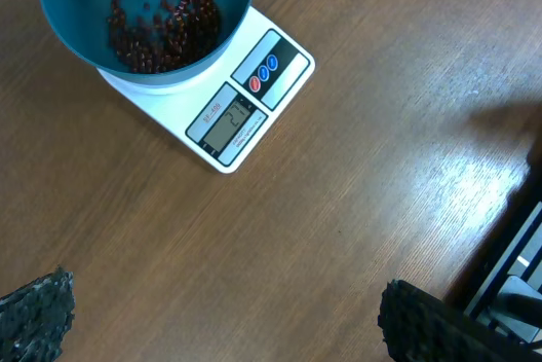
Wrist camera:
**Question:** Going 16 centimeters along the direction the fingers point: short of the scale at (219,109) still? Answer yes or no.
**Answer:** yes

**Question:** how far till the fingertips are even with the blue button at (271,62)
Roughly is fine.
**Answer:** Around 28 centimeters to go.

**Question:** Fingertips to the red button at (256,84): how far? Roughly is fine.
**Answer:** About 27 centimeters from the red button at (256,84).

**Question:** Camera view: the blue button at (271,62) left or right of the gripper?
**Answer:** That's right.

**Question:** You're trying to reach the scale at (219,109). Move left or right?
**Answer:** Left.

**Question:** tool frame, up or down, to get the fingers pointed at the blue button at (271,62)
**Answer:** It's up in the gripper's frame.

